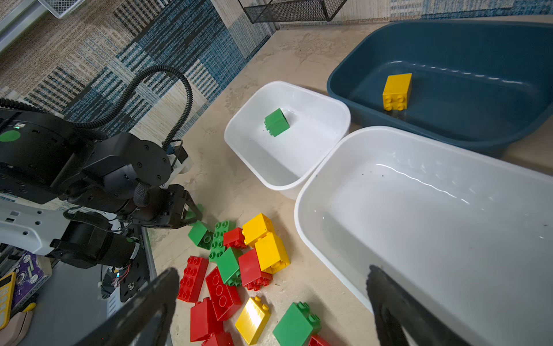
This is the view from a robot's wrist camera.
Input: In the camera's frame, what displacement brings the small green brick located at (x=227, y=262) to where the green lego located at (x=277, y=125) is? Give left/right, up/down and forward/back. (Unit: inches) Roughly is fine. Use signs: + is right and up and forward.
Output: (+3, +9, +4)
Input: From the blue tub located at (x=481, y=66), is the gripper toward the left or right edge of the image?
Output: left
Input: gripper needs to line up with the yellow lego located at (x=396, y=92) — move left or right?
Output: right
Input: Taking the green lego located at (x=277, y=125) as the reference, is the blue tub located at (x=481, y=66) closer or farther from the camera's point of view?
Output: closer
